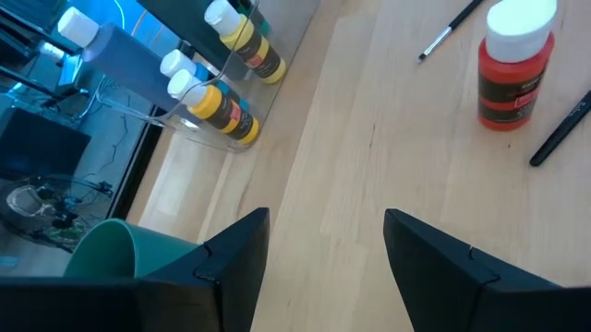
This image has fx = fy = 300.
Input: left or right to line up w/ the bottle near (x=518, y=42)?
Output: The answer is right.
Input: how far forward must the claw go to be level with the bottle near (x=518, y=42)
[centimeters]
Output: 5.9 centimeters ahead.
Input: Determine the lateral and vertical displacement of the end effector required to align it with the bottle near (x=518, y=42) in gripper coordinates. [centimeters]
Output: The alignment correction needed for the bottle near (x=518, y=42) in gripper coordinates is 9.6 centimeters to the right and 6.4 centimeters up.
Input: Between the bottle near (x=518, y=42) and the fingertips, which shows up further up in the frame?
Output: The bottle near (x=518, y=42) is further up in the frame.
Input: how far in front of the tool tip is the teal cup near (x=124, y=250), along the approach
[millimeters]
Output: 97 millimeters ahead.
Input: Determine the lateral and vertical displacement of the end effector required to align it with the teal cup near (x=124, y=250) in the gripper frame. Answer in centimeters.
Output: The gripper should go 14.5 centimeters to the left and 8.2 centimeters down.
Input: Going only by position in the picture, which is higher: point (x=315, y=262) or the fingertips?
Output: In the picture, the fingertips appear higher than point (x=315, y=262).
